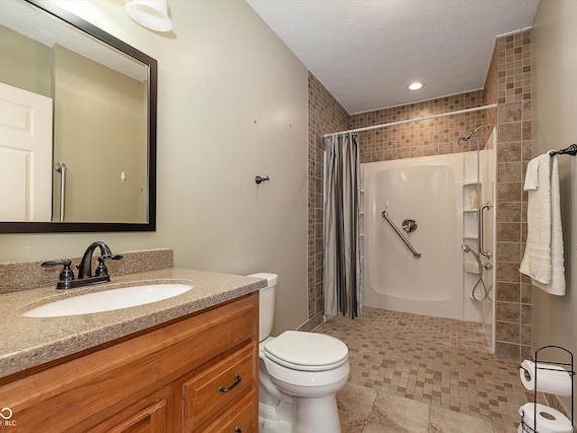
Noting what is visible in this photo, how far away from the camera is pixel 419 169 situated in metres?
3.14

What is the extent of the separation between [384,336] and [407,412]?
1.00 meters

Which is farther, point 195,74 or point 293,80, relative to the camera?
point 293,80

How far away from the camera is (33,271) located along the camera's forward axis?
91 cm

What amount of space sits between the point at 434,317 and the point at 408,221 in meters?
1.06

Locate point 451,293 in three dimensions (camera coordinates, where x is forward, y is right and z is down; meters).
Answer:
(2.92, 1.72, 0.81)

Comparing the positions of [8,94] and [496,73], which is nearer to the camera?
[8,94]

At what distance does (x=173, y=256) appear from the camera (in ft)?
4.41

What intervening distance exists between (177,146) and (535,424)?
1832 millimetres

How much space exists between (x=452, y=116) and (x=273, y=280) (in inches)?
109

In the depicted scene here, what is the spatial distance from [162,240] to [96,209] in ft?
0.96

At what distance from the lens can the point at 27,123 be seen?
3.08ft

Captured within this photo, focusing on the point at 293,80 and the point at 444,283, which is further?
the point at 444,283

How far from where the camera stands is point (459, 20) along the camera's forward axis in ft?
6.35

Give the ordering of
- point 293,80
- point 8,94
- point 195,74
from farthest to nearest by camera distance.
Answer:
point 293,80 → point 195,74 → point 8,94

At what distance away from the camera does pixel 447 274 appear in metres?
2.98

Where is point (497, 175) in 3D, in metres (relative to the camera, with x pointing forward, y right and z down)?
(2.05, 1.56, -0.30)

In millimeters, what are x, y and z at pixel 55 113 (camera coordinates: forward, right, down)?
(1005, -796, -354)

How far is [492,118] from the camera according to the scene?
230cm

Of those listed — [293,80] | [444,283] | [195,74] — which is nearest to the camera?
[195,74]

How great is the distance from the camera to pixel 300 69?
97.6 inches

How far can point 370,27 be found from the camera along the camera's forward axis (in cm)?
202

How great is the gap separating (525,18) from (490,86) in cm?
62
